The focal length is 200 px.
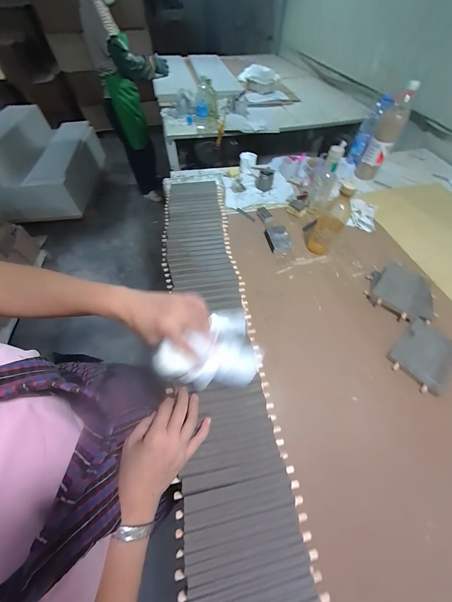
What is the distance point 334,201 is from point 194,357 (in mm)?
552

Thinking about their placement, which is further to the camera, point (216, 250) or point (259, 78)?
point (259, 78)

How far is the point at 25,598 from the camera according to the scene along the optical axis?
12.4cm

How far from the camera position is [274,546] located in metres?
0.263

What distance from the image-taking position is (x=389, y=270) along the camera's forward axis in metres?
0.603

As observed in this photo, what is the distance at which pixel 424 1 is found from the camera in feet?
3.546

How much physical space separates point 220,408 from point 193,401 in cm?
5.2

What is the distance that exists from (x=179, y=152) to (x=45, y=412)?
1.736 metres

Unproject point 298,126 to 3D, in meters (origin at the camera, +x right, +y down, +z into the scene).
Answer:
(0.446, -1.081, 1.254)

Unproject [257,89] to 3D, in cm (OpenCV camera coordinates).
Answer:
(26.8, -177.6, 169.9)

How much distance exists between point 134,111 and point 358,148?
209.3cm

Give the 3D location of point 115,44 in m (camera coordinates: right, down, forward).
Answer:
(-0.685, -1.593, 1.258)

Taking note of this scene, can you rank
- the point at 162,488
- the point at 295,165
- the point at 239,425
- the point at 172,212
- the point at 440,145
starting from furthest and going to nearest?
the point at 440,145 → the point at 295,165 → the point at 172,212 → the point at 239,425 → the point at 162,488

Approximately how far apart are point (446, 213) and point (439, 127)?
67.0 centimetres

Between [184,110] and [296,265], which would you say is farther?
[184,110]

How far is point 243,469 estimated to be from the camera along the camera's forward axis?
0.990ft

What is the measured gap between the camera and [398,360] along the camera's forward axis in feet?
1.584

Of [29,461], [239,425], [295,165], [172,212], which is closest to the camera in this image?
[29,461]

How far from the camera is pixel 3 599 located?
0.389 feet

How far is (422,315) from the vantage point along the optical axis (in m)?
0.533

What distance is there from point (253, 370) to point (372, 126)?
1231mm

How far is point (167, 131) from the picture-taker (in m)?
1.166

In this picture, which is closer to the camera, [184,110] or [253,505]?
[253,505]
